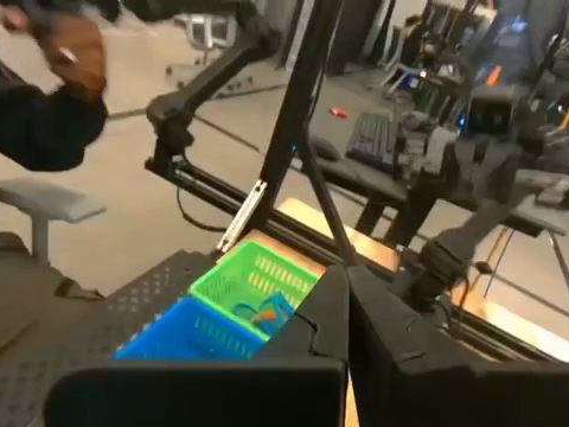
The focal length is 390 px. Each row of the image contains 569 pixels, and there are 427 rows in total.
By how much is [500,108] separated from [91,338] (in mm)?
484

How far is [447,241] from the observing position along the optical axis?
65.6cm

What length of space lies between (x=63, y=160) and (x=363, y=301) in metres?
0.758

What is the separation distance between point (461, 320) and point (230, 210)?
509mm

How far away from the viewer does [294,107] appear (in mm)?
661

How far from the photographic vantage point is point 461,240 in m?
0.646

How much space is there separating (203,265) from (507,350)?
59.3 cm

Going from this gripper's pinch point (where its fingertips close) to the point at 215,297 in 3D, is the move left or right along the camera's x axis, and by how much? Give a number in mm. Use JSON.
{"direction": "left", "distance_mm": 90}

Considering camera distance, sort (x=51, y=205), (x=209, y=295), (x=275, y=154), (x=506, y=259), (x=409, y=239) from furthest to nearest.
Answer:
(x=506, y=259) > (x=409, y=239) > (x=51, y=205) > (x=275, y=154) > (x=209, y=295)

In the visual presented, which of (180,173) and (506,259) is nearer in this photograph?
(180,173)

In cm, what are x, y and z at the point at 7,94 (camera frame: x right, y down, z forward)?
(-45.1, -19.5, 66.2)

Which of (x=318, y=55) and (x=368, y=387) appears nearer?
(x=368, y=387)

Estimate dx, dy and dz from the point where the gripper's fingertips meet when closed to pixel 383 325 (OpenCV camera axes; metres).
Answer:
(-0.001, 0.001, -0.039)

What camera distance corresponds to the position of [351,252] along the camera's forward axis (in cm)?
73.6

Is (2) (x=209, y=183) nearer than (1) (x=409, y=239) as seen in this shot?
Yes

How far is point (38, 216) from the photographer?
0.810m

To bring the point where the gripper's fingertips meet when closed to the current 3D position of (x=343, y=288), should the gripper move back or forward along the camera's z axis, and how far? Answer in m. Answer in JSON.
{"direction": "back", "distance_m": 0.021}

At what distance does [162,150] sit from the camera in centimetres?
80.1

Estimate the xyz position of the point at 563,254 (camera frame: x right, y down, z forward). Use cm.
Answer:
(262.5, 38.5, 339.3)

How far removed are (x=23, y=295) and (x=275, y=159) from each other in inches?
19.87

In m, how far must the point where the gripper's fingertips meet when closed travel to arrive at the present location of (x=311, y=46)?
0.577

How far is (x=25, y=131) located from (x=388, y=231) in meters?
0.817

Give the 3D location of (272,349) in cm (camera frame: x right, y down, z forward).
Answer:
(-0.2, 2.2, 6.2)

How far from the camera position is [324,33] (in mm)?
595

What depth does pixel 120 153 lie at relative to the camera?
2.378m

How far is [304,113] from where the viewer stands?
2.174 feet

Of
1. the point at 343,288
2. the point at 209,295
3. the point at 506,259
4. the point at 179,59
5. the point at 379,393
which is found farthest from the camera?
the point at 179,59
